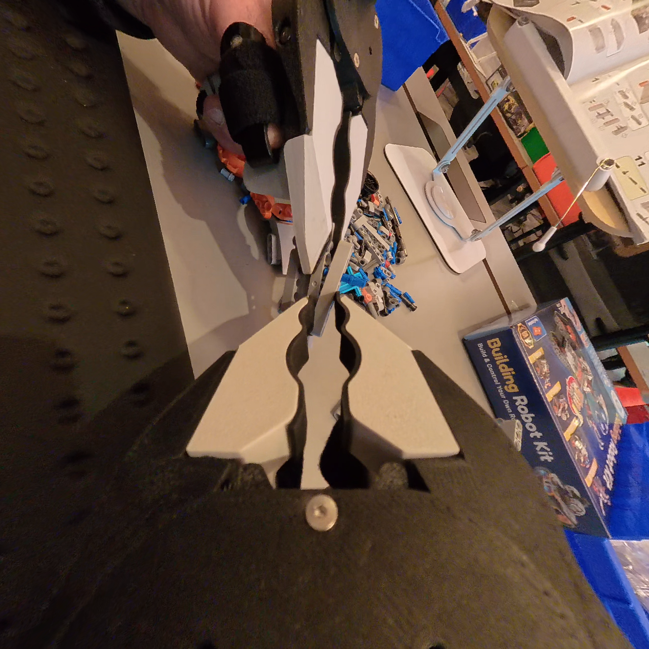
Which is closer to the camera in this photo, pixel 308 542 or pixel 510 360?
pixel 308 542

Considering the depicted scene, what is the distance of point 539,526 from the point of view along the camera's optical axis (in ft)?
0.168

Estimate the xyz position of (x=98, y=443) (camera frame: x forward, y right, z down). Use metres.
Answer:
(0.113, -0.093, 0.049)

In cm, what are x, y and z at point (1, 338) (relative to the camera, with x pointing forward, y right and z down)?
(10.7, -12.7, 0.6)

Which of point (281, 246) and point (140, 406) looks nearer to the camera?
point (140, 406)

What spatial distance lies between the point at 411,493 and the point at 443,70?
2.652 m

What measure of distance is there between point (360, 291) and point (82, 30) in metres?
0.257

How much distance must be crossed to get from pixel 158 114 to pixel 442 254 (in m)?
0.357

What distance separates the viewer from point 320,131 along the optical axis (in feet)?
0.424

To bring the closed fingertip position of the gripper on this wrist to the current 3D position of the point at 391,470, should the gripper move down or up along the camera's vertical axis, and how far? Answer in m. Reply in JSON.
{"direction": "down", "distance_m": 0.047}

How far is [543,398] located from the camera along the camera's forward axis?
0.948ft

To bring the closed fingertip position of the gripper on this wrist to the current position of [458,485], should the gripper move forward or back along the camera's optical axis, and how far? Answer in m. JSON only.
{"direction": "back", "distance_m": 0.095}

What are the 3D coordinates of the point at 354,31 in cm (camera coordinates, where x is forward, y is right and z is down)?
(13.9, 1.5, -14.9)

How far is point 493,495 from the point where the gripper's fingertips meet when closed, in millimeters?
114

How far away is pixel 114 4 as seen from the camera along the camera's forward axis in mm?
166

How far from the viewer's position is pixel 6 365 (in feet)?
0.345

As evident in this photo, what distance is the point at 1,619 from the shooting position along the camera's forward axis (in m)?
0.086

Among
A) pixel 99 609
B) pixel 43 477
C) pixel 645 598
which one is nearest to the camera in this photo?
pixel 99 609

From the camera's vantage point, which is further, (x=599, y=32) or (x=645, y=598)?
(x=645, y=598)

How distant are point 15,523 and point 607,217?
474mm

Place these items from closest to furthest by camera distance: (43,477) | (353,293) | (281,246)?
1. (43,477)
2. (281,246)
3. (353,293)

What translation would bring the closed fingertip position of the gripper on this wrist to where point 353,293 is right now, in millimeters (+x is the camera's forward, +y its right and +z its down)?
(98, 26, -13)

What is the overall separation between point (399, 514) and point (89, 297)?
15.4 cm

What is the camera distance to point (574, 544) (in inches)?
11.50

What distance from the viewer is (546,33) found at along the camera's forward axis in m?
0.292

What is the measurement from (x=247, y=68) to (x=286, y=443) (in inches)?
6.25

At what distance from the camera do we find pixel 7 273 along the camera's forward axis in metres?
0.114
